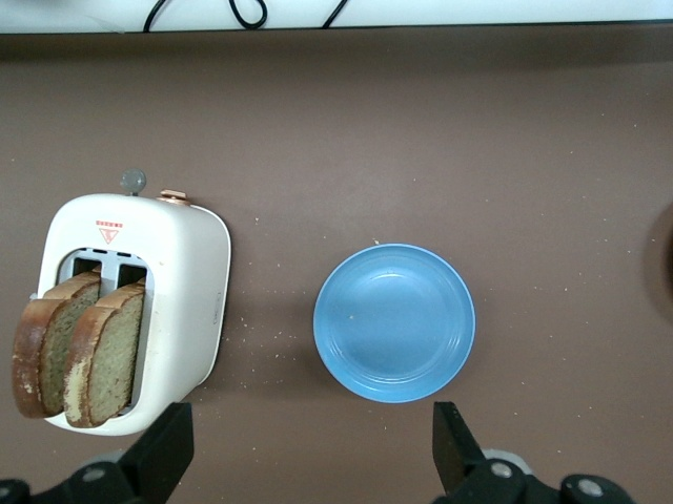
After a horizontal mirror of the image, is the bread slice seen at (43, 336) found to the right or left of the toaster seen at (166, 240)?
right
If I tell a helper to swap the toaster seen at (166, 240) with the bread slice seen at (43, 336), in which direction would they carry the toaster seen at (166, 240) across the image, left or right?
left
